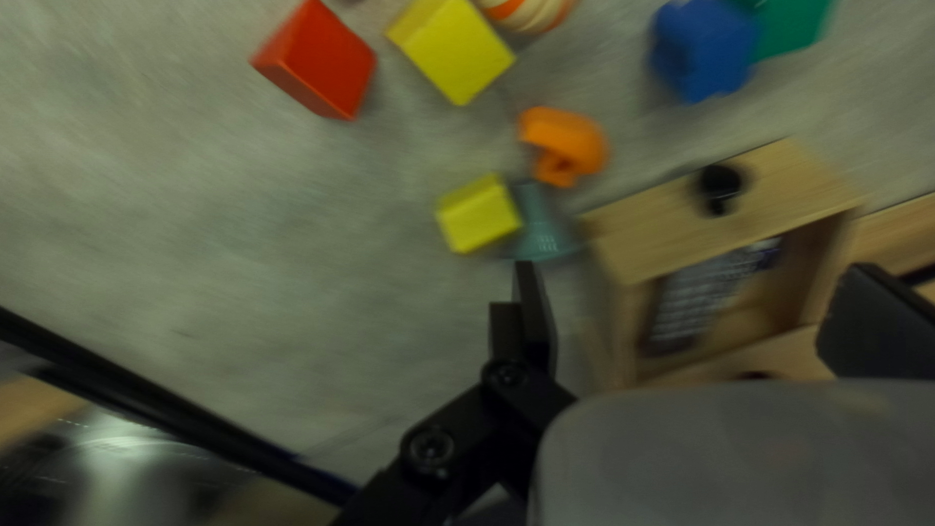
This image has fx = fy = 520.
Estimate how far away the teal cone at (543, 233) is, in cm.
31.7
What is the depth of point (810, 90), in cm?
33.0
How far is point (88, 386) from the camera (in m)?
0.331
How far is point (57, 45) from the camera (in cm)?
21.4
